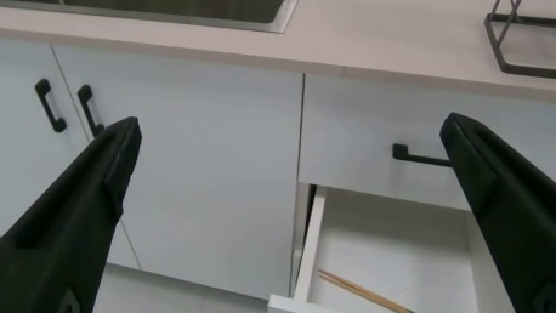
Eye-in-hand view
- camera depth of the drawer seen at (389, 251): 781 millimetres
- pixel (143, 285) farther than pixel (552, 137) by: 527 millimetres
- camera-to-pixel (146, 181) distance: 748 millimetres
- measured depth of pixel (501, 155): 111 millimetres
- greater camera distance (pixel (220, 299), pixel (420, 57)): pixel (220, 299)
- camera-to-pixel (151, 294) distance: 1039 millimetres
